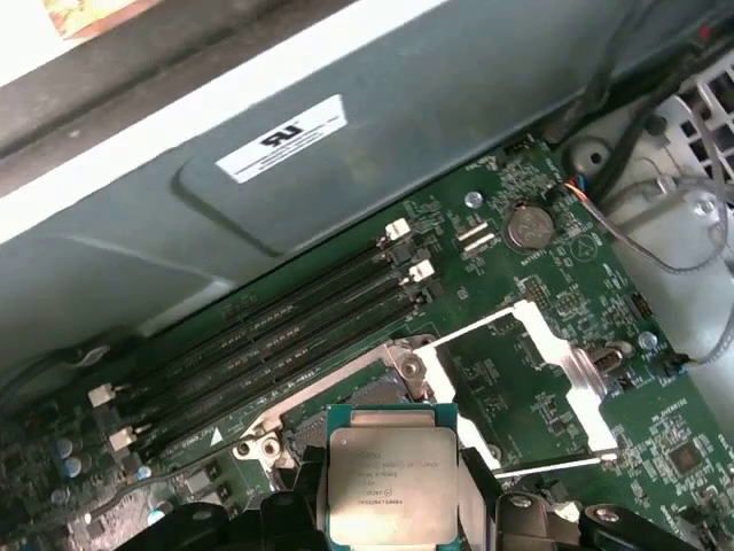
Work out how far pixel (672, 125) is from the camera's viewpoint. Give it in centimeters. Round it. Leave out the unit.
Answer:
22
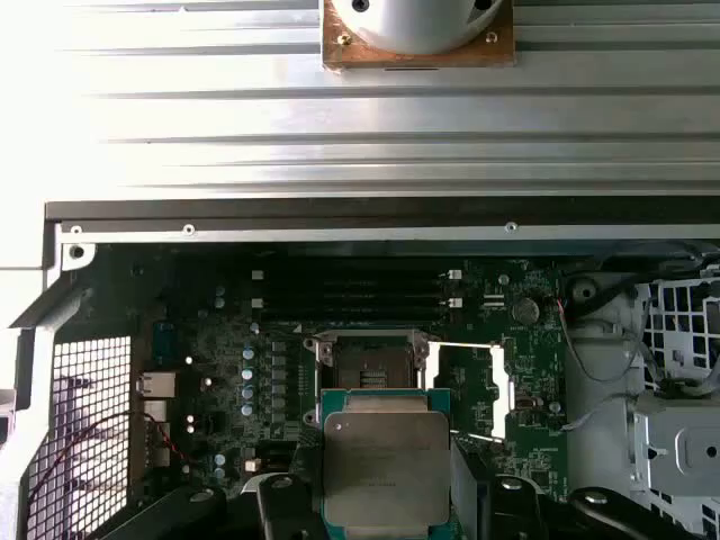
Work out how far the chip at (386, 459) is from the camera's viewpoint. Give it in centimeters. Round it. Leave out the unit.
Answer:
15
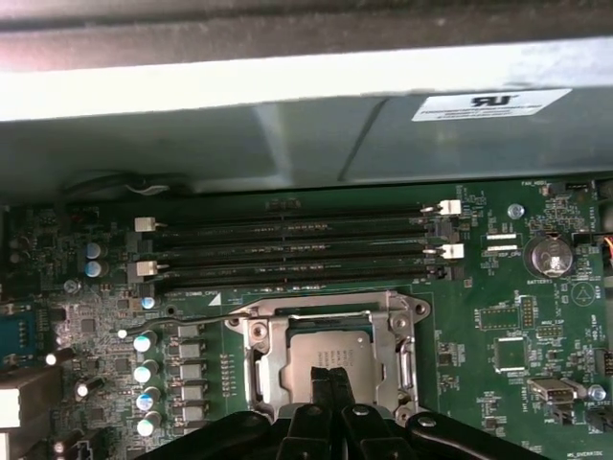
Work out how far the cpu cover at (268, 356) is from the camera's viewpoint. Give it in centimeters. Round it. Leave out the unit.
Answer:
18
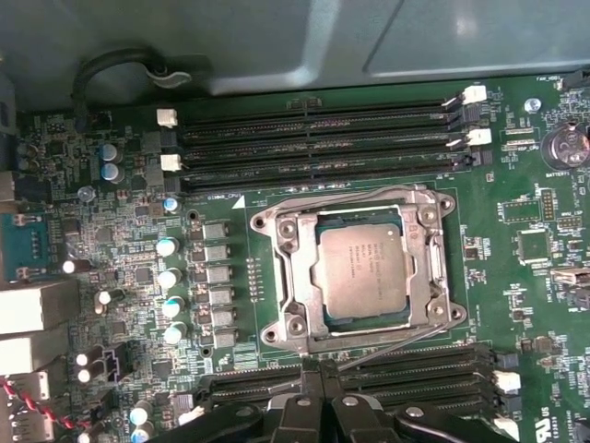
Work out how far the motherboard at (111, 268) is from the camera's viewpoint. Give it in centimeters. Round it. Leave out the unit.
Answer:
18
